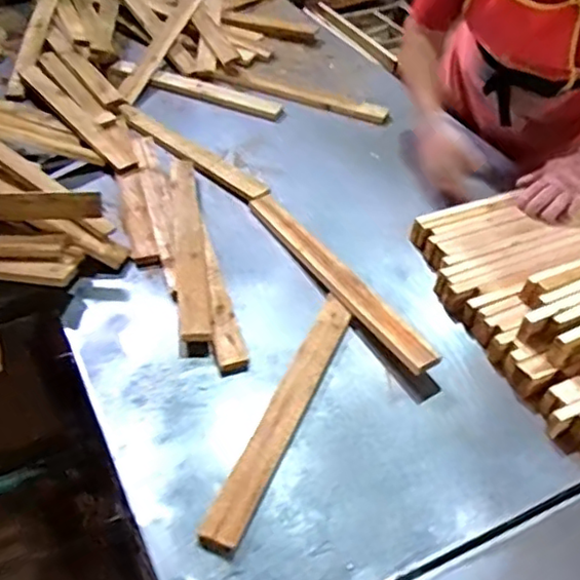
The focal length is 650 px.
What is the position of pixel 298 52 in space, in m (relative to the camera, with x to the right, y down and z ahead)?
(0.021, -0.639, 1.732)

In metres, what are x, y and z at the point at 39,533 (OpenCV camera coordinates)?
(-0.569, 0.552, 1.437)

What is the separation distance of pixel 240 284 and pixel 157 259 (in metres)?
0.157

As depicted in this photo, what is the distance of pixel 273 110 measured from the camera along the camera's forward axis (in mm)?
1508

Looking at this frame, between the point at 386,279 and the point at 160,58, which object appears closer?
the point at 386,279

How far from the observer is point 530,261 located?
3.708 feet

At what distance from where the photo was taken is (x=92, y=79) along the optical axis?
1.509 meters

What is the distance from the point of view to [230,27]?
176.4cm

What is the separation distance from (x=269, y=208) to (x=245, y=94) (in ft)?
1.569

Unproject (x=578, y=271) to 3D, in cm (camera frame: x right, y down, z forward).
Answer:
(44.6, -3.0, 106.4)

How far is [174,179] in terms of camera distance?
128.0 centimetres

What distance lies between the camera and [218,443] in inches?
35.75

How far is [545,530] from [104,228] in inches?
32.53

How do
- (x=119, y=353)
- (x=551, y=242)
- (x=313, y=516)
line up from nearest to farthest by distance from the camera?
1. (x=313, y=516)
2. (x=119, y=353)
3. (x=551, y=242)

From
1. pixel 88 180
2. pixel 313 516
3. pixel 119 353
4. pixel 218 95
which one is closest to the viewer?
pixel 313 516

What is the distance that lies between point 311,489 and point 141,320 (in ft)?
1.261

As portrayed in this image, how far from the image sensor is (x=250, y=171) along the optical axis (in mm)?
1357

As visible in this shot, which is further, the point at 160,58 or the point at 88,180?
the point at 160,58

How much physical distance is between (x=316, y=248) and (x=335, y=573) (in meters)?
0.554

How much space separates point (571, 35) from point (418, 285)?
0.533 m

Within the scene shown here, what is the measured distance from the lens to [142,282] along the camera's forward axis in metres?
1.108

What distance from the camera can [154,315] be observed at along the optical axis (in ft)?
3.465

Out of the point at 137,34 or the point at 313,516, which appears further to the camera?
the point at 137,34
